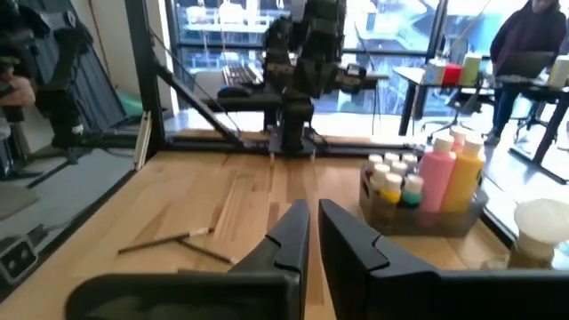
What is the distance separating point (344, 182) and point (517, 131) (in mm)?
3607

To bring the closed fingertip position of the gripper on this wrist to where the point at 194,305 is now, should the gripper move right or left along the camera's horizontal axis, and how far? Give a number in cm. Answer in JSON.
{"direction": "left", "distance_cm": 2.2}

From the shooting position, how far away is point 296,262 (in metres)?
0.061

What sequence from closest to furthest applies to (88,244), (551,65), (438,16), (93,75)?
(88,244) < (551,65) < (93,75) < (438,16)

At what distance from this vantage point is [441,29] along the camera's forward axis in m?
3.212

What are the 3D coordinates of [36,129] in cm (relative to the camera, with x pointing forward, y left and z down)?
(256.9, 228.4, -27.3)

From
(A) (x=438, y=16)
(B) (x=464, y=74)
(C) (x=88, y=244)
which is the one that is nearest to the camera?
(C) (x=88, y=244)

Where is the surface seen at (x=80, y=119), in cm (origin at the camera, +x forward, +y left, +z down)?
(76.7, 56.4, -10.8)

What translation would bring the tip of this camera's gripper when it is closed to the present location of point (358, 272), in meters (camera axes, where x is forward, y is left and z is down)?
(-0.045, -0.005, 0.007)

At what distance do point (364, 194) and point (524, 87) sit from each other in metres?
2.409

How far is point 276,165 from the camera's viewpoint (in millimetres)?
726

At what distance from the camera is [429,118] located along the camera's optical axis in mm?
3477

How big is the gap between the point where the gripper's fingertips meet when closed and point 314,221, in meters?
0.431

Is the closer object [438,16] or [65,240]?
[65,240]

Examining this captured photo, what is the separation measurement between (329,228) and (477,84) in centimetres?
253.3

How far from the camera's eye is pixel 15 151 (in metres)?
2.343

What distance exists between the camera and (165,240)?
0.462 m

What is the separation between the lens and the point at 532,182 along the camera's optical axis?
243.4 cm

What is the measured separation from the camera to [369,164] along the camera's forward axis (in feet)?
1.766

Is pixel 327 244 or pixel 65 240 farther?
pixel 65 240

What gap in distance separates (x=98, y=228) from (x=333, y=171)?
1.626 feet

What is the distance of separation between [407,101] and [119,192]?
2.451m

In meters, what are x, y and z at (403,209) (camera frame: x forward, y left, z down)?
(0.478, -0.188, 0.083)

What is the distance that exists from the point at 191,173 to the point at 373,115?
10.379 ft

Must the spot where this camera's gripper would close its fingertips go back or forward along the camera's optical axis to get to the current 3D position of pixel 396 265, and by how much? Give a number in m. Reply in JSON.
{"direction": "back", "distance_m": 0.049}

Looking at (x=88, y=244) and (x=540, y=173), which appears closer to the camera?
(x=88, y=244)

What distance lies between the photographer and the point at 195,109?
2.395 ft
